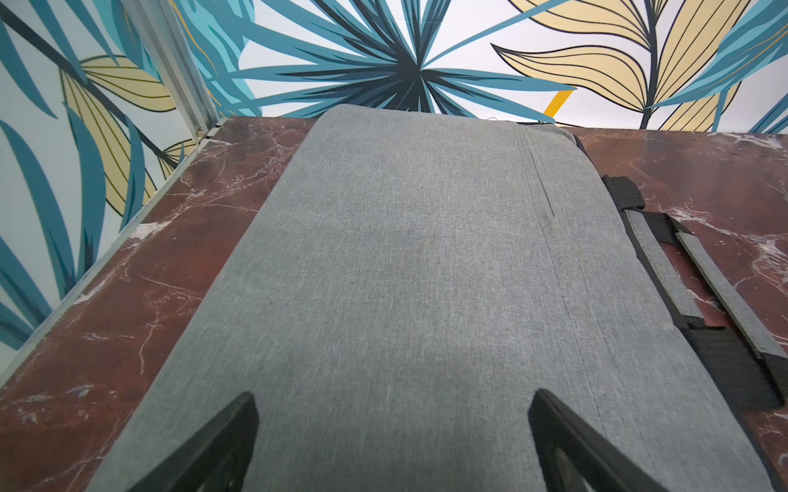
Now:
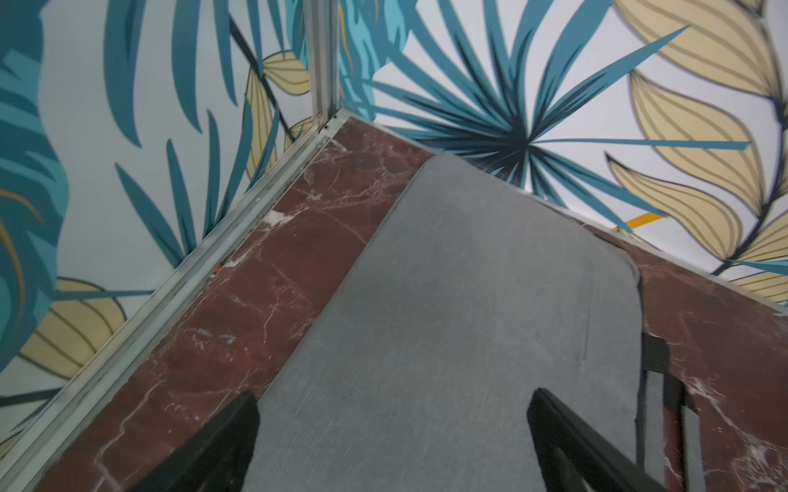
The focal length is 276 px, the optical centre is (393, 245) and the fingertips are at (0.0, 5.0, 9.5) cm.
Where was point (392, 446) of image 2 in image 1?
[338, 408]
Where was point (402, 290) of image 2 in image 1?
[315, 229]
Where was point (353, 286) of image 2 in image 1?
[248, 246]
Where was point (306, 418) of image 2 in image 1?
[190, 429]
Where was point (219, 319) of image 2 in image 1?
[65, 370]
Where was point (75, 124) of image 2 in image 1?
out of view
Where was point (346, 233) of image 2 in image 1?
[243, 214]
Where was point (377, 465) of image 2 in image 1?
[319, 445]
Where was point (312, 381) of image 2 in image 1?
[196, 374]
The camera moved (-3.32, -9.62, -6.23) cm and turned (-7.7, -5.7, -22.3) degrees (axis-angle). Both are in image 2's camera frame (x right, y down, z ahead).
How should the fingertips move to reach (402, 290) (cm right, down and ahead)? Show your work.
Match in image 1: (315, 229)
Lens distortion: small
With the camera's turn undone = (315, 229) rotated by (7.7, 5.7, 22.3) degrees = (361, 169)
Disparity in y = 169 - 290 = -121 px
Pixels from centre = 169 - 245 = -76 px
Depth = (focal length * move down - pixels from centre * move ahead) / disparity = (276 * (-9.62) - (-76) * (-6.23)) / (-121) = (-2655.12 - 473.48) / (-121) = -3128.6 / (-121) = 25.9 cm
Right of the camera ~ 0.9 cm
Down from the camera ~ 4.0 cm
Offset = (right, down, depth) - fingertips = (0.9, 4.0, 25.9) - (0.0, 5.0, 9.5) = (0.9, -1.0, 16.4) cm
Would closing now pinch that exact spot? no
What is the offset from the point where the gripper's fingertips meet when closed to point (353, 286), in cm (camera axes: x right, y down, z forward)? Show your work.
Match in image 1: (248, 246)
Lens distortion: small
With the camera's turn undone = (248, 246) rotated by (7.7, 5.7, 22.3) degrees = (295, 161)
Disparity in y = 161 - 286 = -125 px
Pixels from centre = 161 - 245 = -84 px
Depth = (focal length * move down - pixels from centre * move ahead) / disparity = (276 * (-9.62) - (-84) * (-6.23)) / (-125) = (-2655.12 - 523.32) / (-125) = -3178.44 / (-125) = 25.4 cm
Right of the camera ~ -3.7 cm
Down from the camera ~ 3.6 cm
Offset = (right, down, depth) - fingertips = (-3.7, 3.6, 25.4) - (0.0, 5.0, 9.5) = (-3.7, -1.4, 15.9) cm
Would closing now pinch that exact spot? no
